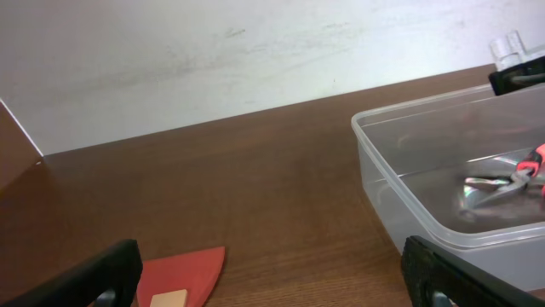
Query: On the wrist camera, does the arm need to shift up or down to be pointed dead at the orange scraper at column 179, row 277?
Result: down
Query: fingertips—the pliers at column 502, row 187 distance in inches? Digits only.
Result: 13.2
Query: Quick one: lateral offset from the jaws to the container at column 436, row 140 in inches?
Result: right: 7.7
Query: Lateral offset, tool tip to the orange scraper at column 179, row 277 in inches?
Result: left: 3.8
Query: camera to the container at column 436, row 140 distance pls
Give it in inches. Digits only.
Result: 13.0
Query: Compute the distance along the gripper's forward axis from the finger tips to the orange scraper at column 179, row 277. Give it in inches. Digits only.
Result: 4.9
